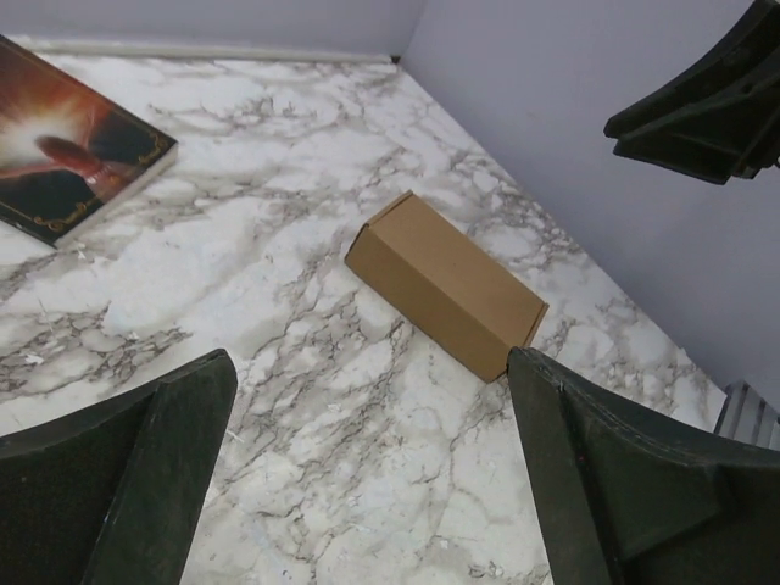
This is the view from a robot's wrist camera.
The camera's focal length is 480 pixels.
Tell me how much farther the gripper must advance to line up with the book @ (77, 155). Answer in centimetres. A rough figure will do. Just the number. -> 25
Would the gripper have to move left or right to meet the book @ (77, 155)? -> left
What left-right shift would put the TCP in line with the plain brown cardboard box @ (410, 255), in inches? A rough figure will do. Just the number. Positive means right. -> 1
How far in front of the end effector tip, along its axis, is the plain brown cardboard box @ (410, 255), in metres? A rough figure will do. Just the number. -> 0.22
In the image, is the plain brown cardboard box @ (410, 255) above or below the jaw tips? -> above
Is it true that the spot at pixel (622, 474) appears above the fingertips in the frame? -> no
